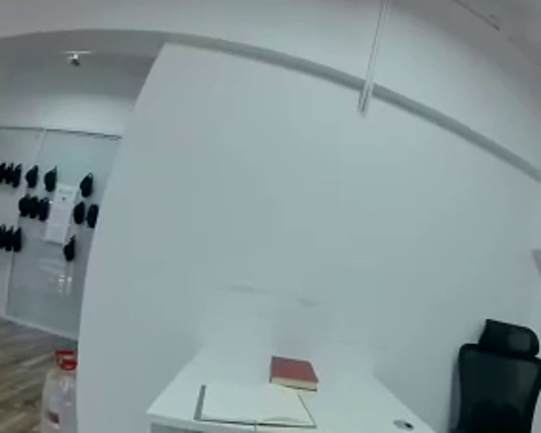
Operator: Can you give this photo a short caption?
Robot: White desk against a bare wall
Operator: Depth to the red book at (297, 375), please. I need it in m. Round it.
Robot: I'd estimate 0.9 metres.
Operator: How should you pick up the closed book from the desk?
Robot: Grip it firmly across its closed covers
Operator: How far does the point at (283, 321) lie from the point of view of this shot (m)? Round it.
Robot: That's 1.2 metres.
Operator: Please estimate how far the red book at (297, 375) lies from the point at (354, 323). I need it in m. Round it.
Robot: Around 0.4 metres, point to point.
Operator: please estimate depth for the notebook at (251, 407)
I need it in m. Round it.
Robot: I'd say 0.7 metres.
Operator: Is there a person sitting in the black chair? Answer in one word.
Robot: No
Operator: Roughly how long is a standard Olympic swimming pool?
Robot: An Olympic swimming pool is 50 metres long.
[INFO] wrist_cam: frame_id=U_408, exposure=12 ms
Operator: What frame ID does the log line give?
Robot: U_408
